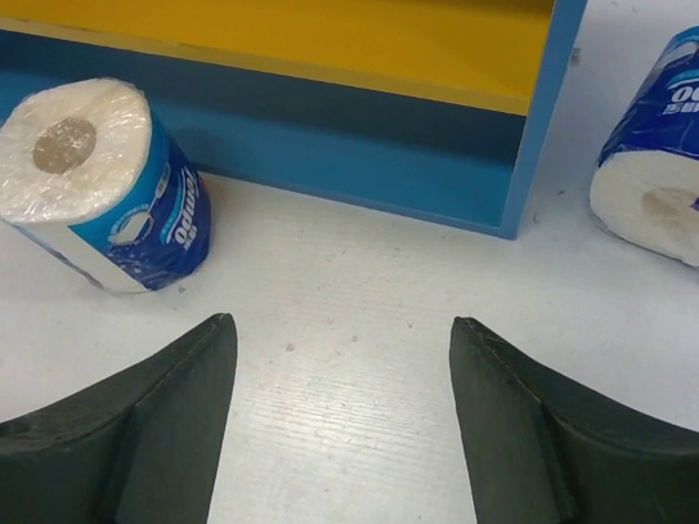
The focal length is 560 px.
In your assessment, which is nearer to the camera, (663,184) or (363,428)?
(663,184)

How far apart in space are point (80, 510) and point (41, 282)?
413 mm

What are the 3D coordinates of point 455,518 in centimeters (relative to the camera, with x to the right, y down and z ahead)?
(6.1, 14.7, 32.0)

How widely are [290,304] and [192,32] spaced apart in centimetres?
18.2

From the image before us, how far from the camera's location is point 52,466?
0.189ft

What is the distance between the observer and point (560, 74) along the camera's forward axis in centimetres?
24.5

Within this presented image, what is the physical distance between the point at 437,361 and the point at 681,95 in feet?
0.686

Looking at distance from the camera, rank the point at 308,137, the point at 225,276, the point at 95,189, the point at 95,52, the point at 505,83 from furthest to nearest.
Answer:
the point at 95,52, the point at 308,137, the point at 225,276, the point at 95,189, the point at 505,83

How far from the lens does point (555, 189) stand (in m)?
0.400

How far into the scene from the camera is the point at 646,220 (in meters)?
0.345

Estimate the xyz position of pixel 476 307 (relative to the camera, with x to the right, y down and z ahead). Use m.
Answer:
(0.085, 0.030, 0.371)

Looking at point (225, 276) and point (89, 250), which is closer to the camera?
point (89, 250)

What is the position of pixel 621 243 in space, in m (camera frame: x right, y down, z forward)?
(0.185, -0.012, 0.377)

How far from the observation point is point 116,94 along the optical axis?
13.43 inches

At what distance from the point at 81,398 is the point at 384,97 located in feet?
1.284

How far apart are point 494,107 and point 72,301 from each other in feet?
1.069

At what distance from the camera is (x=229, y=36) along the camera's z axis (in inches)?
12.03

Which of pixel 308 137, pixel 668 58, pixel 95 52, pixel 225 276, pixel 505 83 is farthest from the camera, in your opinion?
pixel 95 52

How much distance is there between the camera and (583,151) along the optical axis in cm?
41.0

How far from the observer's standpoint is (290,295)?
393 mm

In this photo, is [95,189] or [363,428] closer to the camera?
[95,189]

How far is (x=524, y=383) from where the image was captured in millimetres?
96

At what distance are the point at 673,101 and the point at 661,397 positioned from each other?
0.173m
